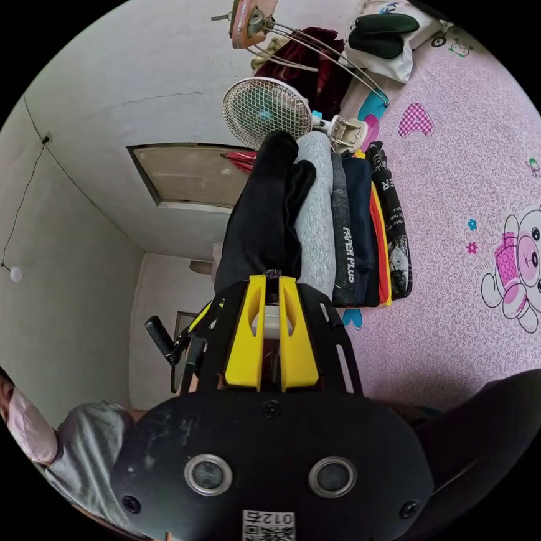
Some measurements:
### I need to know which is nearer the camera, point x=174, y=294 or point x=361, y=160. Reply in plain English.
It's point x=361, y=160.

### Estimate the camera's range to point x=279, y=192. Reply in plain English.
Maybe 0.2 m.

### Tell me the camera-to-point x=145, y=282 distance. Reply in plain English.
3.4 m from the camera.

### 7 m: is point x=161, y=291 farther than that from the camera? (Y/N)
N

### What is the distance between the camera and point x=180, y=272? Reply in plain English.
Point x=180, y=272 sits about 3.6 m away.

